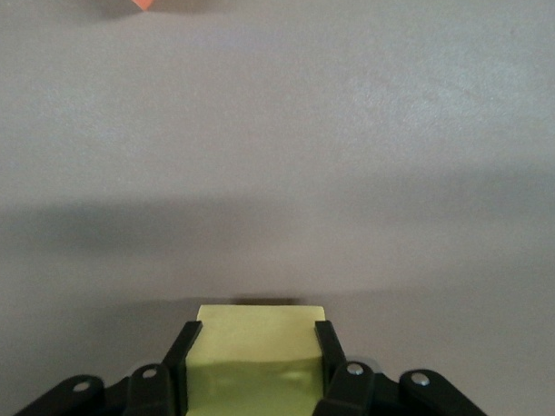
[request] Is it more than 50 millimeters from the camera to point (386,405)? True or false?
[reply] True.
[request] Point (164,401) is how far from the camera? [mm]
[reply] 94 millimeters.
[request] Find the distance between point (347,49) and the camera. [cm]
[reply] 18.8 centimeters.
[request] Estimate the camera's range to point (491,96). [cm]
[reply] 19.0 centimeters.
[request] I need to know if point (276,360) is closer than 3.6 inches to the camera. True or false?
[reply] False.
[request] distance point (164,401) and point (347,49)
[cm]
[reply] 18.0 centimeters.
